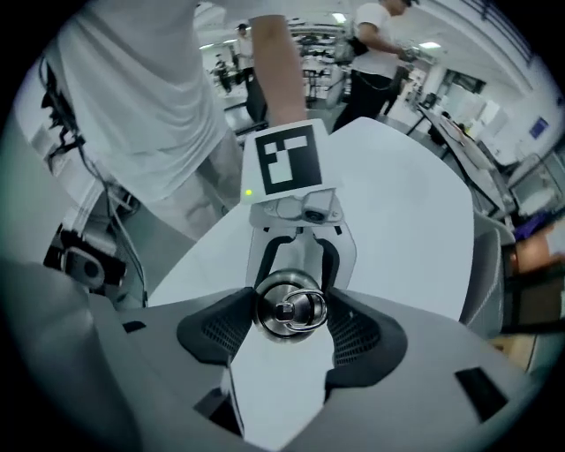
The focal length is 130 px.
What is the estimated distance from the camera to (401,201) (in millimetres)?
260

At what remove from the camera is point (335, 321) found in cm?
7.4

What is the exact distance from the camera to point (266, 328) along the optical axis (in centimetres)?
9.6

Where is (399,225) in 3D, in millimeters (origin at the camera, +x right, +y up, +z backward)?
(237, 4, -237)

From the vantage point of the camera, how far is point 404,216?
0.24m

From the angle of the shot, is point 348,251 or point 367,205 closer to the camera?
point 348,251

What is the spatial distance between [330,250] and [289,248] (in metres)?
0.10

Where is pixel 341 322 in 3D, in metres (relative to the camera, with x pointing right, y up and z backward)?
(0.032, -0.058, -0.068)

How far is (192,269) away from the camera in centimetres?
21.3

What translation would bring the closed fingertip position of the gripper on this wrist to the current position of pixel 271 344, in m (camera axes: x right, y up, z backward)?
(-0.019, -0.131, -0.062)

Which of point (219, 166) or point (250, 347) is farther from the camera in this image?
point (219, 166)

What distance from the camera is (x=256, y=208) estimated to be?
0.470 ft

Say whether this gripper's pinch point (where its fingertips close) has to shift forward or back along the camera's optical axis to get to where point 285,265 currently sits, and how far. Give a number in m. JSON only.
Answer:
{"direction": "forward", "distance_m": 0.118}

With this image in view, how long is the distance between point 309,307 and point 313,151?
124 millimetres

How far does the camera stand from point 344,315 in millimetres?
65

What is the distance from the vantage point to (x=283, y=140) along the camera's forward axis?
0.324ft

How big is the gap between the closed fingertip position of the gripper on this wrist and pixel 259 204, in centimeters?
8.9

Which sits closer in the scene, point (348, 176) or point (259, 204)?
point (259, 204)

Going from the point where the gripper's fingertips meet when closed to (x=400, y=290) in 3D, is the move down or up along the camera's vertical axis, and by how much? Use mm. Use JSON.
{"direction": "down", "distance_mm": 61}

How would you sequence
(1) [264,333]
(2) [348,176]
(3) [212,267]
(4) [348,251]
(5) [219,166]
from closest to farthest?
1. (1) [264,333]
2. (4) [348,251]
3. (3) [212,267]
4. (2) [348,176]
5. (5) [219,166]

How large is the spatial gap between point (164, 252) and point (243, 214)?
4.765 ft

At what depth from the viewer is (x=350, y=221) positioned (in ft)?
0.81

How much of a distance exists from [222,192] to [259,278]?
1.411ft

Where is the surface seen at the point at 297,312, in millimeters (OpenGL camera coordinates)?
(7, -65, -92)

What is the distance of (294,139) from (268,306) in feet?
0.43

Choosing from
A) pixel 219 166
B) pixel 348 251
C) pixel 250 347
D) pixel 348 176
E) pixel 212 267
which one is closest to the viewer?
pixel 348 251

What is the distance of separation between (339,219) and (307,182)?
4.9cm
